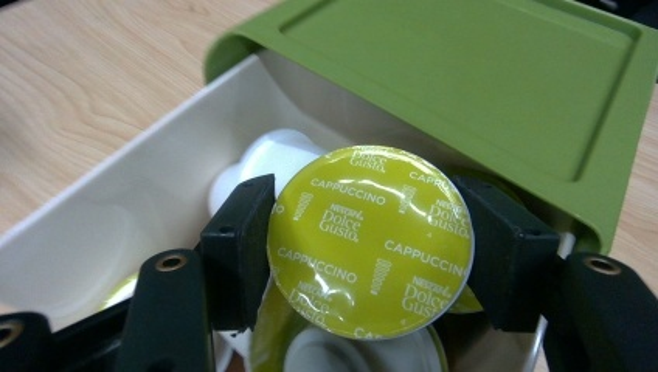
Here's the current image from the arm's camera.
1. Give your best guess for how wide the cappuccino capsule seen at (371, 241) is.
About 52 mm.
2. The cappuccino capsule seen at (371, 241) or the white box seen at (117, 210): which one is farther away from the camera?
The white box.
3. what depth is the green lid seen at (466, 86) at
About 122 mm.
